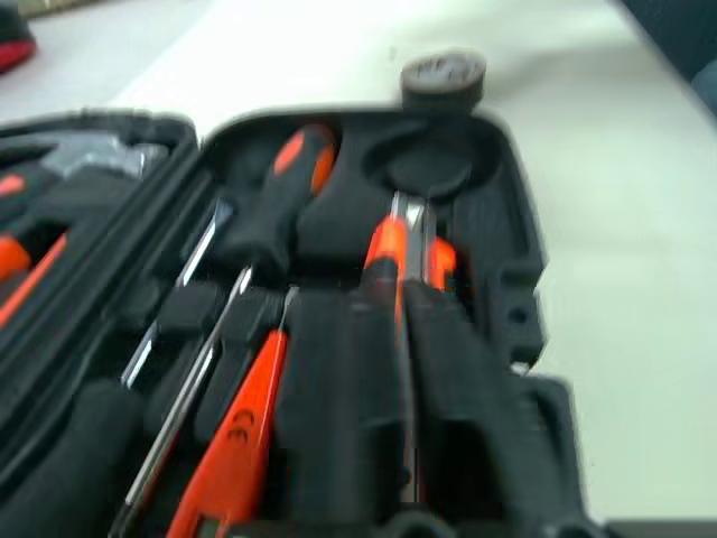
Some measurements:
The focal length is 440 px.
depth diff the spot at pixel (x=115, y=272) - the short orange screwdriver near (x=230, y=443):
4 cm
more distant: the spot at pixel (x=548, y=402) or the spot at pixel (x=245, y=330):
the spot at pixel (x=245, y=330)
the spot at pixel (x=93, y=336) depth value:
14 cm
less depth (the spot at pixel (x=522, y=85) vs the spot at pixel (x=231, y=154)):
the spot at pixel (x=231, y=154)
